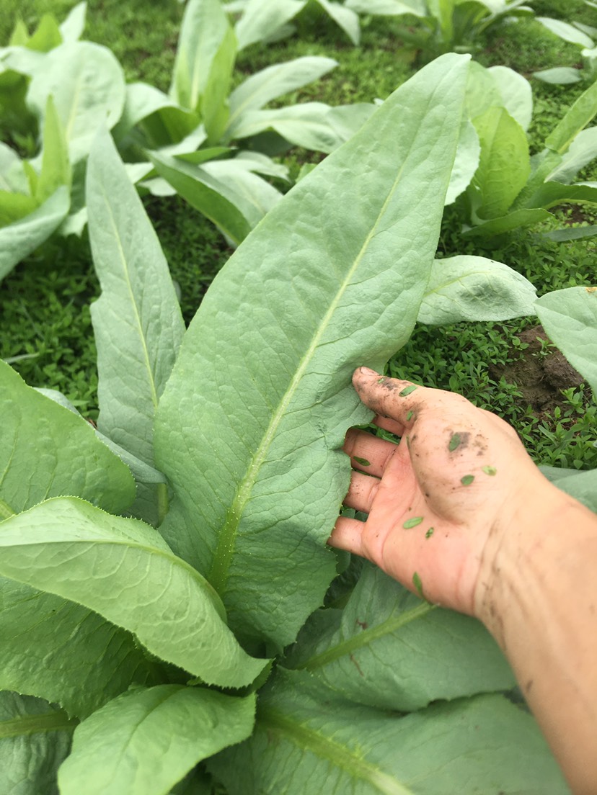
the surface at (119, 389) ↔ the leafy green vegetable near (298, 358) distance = 11.5 cm.
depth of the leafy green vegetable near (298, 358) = 37.6 cm.
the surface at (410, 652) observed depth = 35.0 cm.
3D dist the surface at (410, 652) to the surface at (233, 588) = 9.0 cm.
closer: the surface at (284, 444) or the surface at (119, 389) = The surface at (284, 444).
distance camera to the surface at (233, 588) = 39.5 cm.
